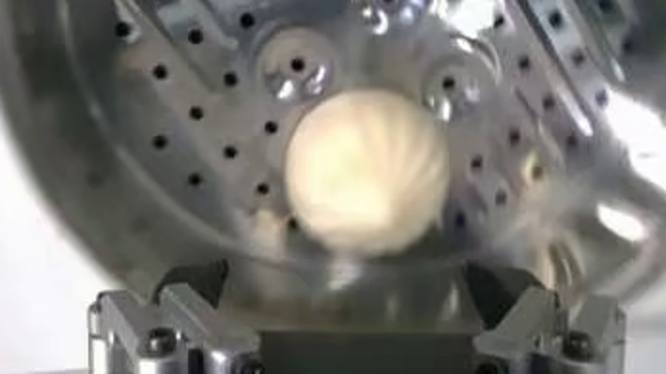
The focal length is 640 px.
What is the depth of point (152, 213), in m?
0.287
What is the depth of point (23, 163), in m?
0.216
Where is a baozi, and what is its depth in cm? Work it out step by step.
Location: (365, 165)
Endpoints: (285, 173), (448, 173)
Size in the image = 448 − 285 = 163 px
True size ≈ 7.0 cm
Distance = focal length × true size ÷ size in the image = 640 × 7.0 ÷ 163 = 27.5 cm
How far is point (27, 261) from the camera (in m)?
0.467
